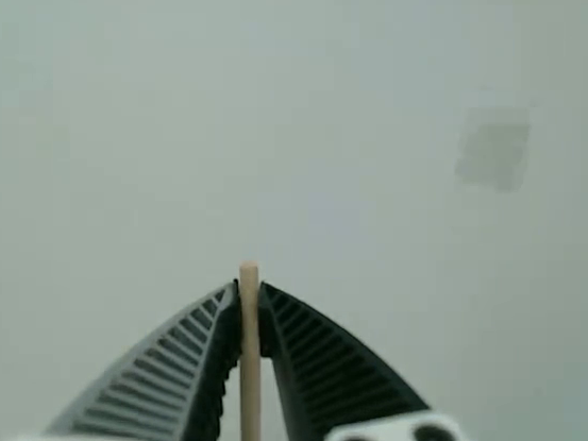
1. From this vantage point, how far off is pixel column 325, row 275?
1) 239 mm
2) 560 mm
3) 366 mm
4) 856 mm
3
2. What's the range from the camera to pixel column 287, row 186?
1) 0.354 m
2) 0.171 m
1
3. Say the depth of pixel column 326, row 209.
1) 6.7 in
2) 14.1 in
2
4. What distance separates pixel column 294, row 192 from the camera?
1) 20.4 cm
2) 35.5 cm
2
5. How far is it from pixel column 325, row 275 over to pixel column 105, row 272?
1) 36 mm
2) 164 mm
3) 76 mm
2
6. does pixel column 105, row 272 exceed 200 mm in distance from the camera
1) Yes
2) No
1
